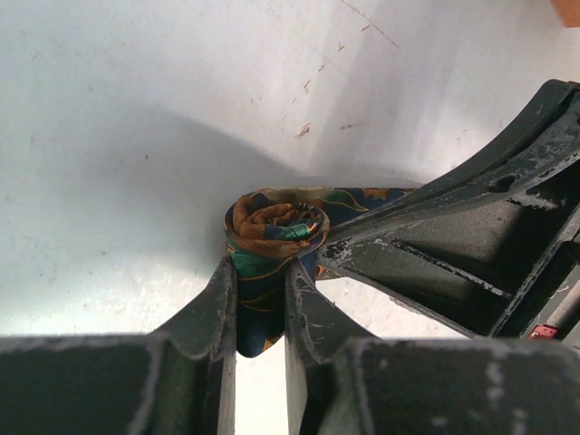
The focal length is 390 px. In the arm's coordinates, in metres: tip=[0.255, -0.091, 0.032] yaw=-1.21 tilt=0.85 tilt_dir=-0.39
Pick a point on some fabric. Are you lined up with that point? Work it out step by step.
Fabric: at (281, 221)
Where the gripper would land if it went straight down: (226, 243)
Offset right in the image ≈ 0.006 m
Offset up in the image ≈ 0.017 m
Image right, in the arm's axes = (cos(yaw), sin(yaw)) = (cos(-1.21), sin(-1.21)) = (0.353, -0.936)
Image up, in the arm's axes = (-sin(yaw), cos(yaw)) = (0.936, 0.353)
Move = offset right · image right + offset up · image up = 0.006 · (0.353, -0.936) + 0.017 · (0.936, 0.353) = (0.018, 0.000) m
Target = tip + move = (0.255, -0.091) + (0.018, 0.000) = (0.273, -0.091) m
Distance to move = √(0.018² + 0.000²) = 0.018 m
Lined up (within 0.02 m)? 0.018 < 0.02, so yes
